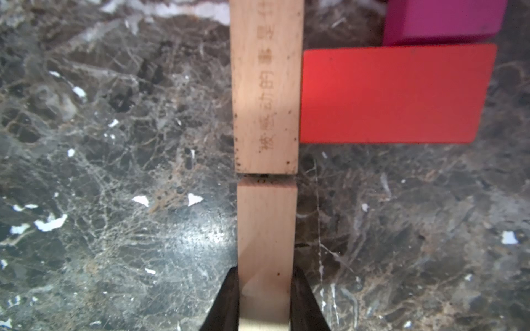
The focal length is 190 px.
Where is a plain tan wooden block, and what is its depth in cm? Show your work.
Pixel: (266, 229)
Edge pixels: (238, 253), (293, 253)
Apparent span = 293 - 238 = 55 px
Real span ≈ 2.4 cm
Distance = focal length * real span / apparent span = 190 * 2.4 / 55 = 8.3 cm
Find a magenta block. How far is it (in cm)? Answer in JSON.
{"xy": [441, 19], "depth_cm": 5.8}
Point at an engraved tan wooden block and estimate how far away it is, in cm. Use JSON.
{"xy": [265, 86], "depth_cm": 6.6}
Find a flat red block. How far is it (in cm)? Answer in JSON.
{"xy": [393, 93], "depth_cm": 6.3}
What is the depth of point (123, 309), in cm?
11.3
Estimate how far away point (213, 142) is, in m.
0.09
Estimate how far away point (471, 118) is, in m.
0.06
